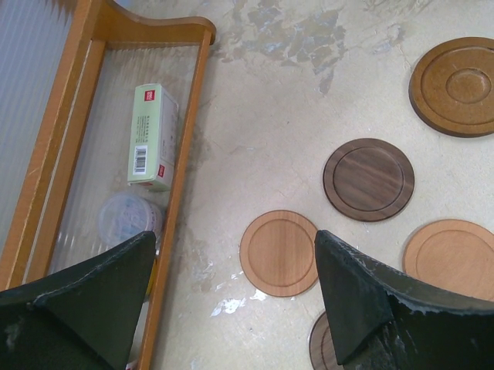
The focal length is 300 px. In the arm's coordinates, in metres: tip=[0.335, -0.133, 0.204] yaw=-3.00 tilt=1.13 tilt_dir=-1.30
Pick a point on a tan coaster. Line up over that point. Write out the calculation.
Tan coaster: at (276, 244)
Spot straight below the gripper: (287, 257)
Offset right in the picture ≈ -0.011 m
Offset up in the picture ≈ 0.014 m
Picture right, in the arm's axes = (cos(yaw), sin(yaw)) = (cos(-3.00), sin(-3.00)) = (-0.990, -0.141)
Picture up, in the arm's axes = (-sin(yaw), cos(yaw)) = (0.141, -0.990)
Move = offset right · picture right + offset up · picture up = -0.011 · (-0.990, -0.141) + 0.014 · (0.141, -0.990) = (0.013, -0.012) m
Target = tip + move = (0.335, -0.133) + (0.013, -0.012) = (0.348, -0.145) m
Length of the move = √(0.013² + (-0.012)²) = 0.018 m
Lined up before the move (within 0.02 m)? 0.018 < 0.02, so yes
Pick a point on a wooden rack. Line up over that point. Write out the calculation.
Wooden rack: at (102, 27)
Spot straight below the gripper: (287, 257)
Offset right in the picture ≈ -0.228 m
Offset up in the picture ≈ 0.300 m
Picture right, in the arm's axes = (cos(yaw), sin(yaw)) = (cos(-3.00), sin(-3.00)) = (-0.990, -0.141)
Picture up, in the arm's axes = (-sin(yaw), cos(yaw)) = (0.141, -0.990)
Move = offset right · picture right + offset up · picture up = -0.228 · (-0.990, -0.141) + 0.300 · (0.141, -0.990) = (0.268, -0.265) m
Target = tip + move = (0.335, -0.133) + (0.268, -0.265) = (0.603, -0.398) m
Length of the move = √(0.268² + (-0.265)²) = 0.377 m
Lined up before the move (within 0.02 m)? 0.377 ≥ 0.02, so no
